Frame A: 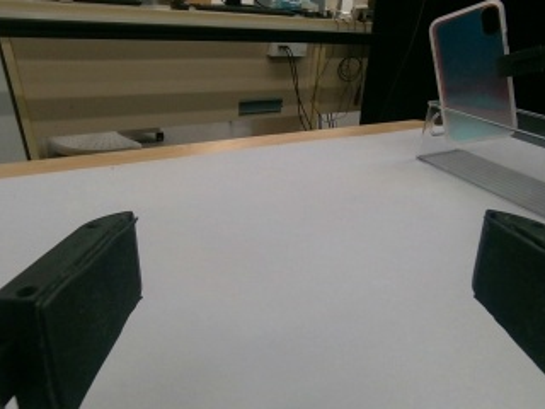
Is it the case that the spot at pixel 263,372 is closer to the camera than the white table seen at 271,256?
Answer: yes
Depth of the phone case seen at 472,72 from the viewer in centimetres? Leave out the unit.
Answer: 41.7
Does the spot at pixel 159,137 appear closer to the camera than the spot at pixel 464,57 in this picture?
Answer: no
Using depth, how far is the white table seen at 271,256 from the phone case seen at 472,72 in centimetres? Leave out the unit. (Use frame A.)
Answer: 32.6
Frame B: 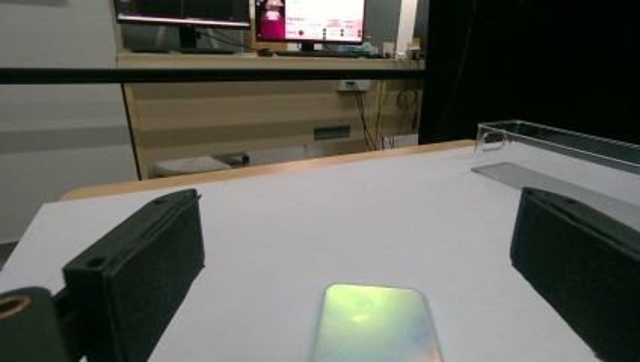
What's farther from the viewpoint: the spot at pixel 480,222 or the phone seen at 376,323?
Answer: spot at pixel 480,222
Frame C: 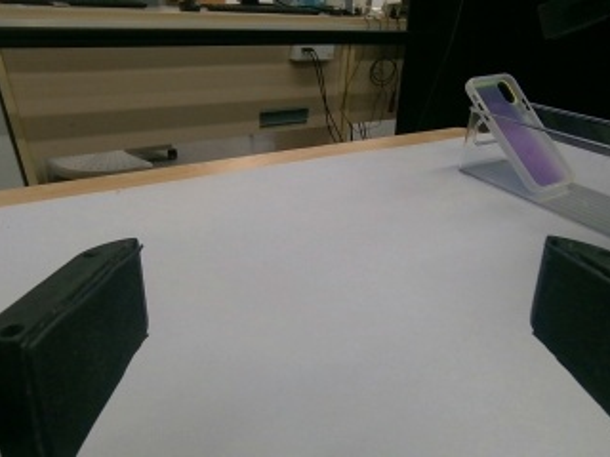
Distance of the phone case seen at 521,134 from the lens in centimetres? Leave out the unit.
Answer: 44.0
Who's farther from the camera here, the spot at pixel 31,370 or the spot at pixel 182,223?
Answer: spot at pixel 182,223
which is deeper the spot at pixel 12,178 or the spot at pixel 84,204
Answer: spot at pixel 12,178
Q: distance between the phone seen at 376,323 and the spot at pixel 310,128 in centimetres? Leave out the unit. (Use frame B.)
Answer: 144.7
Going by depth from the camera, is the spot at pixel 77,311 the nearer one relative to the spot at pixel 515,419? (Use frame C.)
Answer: yes
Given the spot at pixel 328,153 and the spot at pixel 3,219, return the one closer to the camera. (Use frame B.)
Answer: spot at pixel 3,219
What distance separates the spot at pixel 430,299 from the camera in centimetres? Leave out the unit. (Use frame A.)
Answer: 24.6
